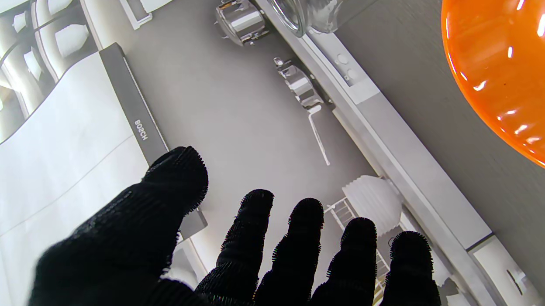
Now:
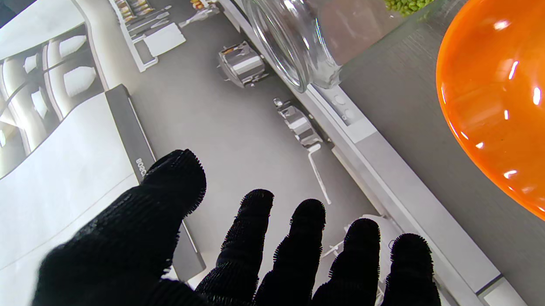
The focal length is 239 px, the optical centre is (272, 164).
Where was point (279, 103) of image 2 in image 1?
[280, 63]
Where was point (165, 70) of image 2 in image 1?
[160, 27]
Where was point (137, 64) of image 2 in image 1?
[130, 21]
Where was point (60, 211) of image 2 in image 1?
[63, 173]
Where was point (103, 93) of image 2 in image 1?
[97, 53]
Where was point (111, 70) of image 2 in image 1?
[103, 28]
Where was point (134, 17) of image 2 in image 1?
out of view
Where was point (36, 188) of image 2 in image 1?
[38, 151]
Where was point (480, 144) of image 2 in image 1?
[480, 87]
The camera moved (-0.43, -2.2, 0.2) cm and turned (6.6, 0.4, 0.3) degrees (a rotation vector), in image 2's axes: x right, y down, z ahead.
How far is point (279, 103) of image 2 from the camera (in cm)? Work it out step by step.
Same point in image 1: (280, 63)
Lens distortion: small
With the camera's turn undone = (280, 63) rotated by (-6.6, -0.4, -0.3) degrees = (278, 94)
Disparity in y = 94 - 103 = -9 px, too small to triangulate
Estimated depth: about 54.6 cm
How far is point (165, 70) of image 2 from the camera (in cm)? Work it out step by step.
Same point in image 1: (160, 27)
Lens distortion: small
With the camera's turn undone = (160, 27) rotated by (-6.6, -0.4, -0.3) degrees = (164, 62)
Disparity in y = 62 - 70 = -8 px, too small to triangulate
Estimated depth: about 61.1 cm
